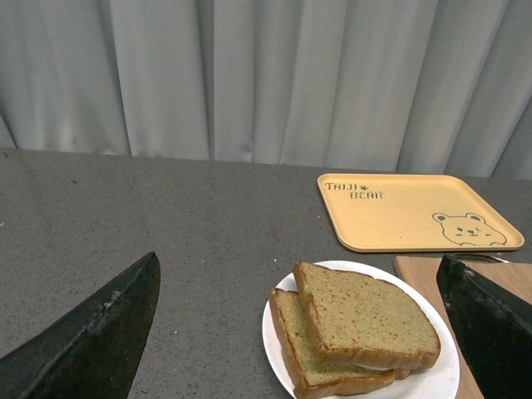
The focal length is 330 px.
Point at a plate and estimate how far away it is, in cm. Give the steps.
Position in the image: (379, 212)
Edges: (328, 212), (497, 212)
Apparent size = 497 - 328 = 169 px
Physical size ≈ 31.4 cm
Depth = focal length * physical size / apparent size = 330 * 31.4 / 169 = 61.3 cm
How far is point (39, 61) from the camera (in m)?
0.628
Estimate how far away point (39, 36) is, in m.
0.602
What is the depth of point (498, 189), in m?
0.701
